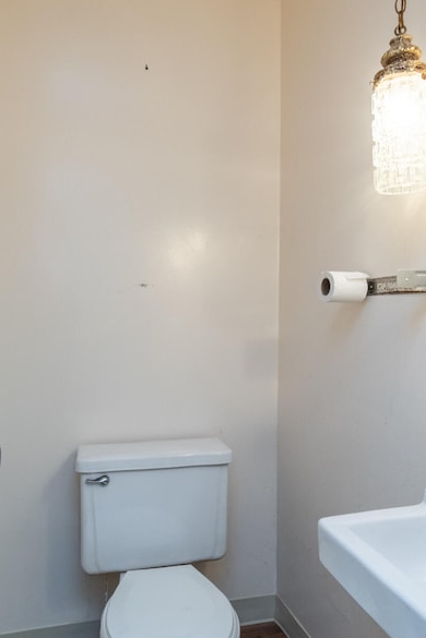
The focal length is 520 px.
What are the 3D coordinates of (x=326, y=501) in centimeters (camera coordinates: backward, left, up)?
(-164, -37, -59)

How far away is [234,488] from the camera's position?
6.55ft

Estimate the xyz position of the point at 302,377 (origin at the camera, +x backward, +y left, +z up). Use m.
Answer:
(-1.83, -0.32, -0.21)

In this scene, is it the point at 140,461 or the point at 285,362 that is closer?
the point at 140,461

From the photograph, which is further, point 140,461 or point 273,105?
point 273,105

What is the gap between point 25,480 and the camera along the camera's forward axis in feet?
5.97

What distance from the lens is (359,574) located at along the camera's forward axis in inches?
30.2

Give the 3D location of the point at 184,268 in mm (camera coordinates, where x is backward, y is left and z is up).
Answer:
(-1939, 105, 186)

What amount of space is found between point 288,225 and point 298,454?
852 mm

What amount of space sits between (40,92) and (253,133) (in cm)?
78

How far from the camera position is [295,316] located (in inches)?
74.3

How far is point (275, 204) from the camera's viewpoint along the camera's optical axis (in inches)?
79.8

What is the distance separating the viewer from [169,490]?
170 cm

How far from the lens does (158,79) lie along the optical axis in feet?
6.28

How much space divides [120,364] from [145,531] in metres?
0.58

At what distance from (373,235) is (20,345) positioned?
48.1 inches

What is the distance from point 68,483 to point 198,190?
3.83 ft

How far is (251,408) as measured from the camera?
2.01m

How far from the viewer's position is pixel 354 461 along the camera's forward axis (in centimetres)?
148

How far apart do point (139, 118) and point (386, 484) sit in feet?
4.87
